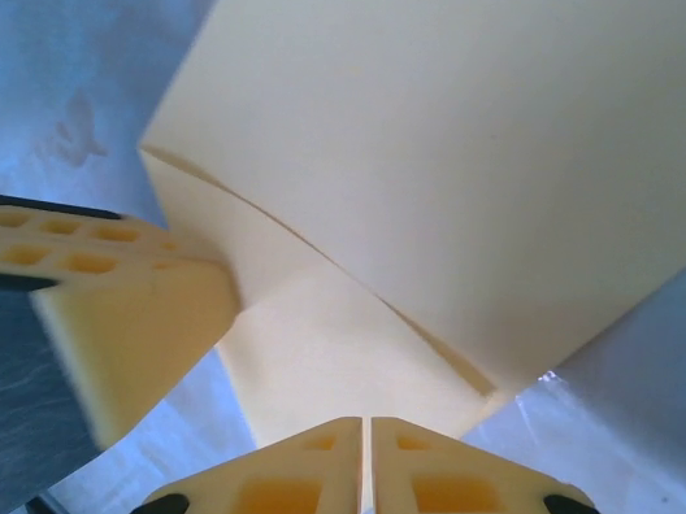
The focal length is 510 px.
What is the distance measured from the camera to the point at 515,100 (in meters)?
0.086

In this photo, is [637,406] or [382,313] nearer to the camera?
[637,406]

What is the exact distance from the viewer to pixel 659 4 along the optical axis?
6.9 centimetres

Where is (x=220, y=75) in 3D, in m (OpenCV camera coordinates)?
(-0.033, -0.049, 0.137)

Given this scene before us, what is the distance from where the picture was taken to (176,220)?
17.3 centimetres

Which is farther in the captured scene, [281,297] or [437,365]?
[281,297]

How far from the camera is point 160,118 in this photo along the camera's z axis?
0.532ft

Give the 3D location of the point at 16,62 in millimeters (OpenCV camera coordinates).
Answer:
(-145, -86, 229)

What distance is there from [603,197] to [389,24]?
5.2 cm

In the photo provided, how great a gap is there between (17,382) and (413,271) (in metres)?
0.074

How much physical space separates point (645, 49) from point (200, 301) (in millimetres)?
96

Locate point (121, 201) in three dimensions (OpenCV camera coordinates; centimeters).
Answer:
(-8.4, -2.1, 19.6)

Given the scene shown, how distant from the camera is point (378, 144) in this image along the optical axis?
0.355 feet

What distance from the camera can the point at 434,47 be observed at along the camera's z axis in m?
0.094

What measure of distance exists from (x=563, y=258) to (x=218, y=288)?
3.13 inches

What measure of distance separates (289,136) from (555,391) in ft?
0.270

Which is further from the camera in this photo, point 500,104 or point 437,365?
point 437,365

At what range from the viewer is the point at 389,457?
0.073 metres

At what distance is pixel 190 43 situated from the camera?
0.142 meters

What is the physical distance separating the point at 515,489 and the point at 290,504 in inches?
1.22

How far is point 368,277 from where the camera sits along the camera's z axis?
4.74 inches

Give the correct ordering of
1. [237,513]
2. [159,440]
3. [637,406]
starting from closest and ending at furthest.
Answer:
[237,513]
[637,406]
[159,440]

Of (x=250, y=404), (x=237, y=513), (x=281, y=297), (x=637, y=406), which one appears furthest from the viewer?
(x=250, y=404)
